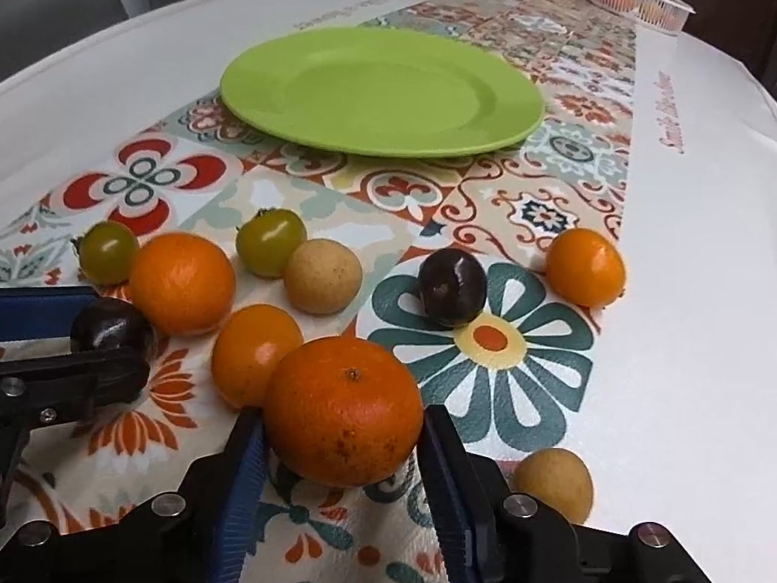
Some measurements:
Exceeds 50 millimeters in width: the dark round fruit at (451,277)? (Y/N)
N
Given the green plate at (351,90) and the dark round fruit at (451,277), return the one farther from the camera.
Looks like the green plate.
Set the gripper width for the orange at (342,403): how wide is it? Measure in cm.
Just about 3.9 centimeters.
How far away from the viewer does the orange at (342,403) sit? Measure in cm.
Depth: 10.5 centimeters.
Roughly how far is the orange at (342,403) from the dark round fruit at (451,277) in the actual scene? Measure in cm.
About 7.7 centimeters apart.
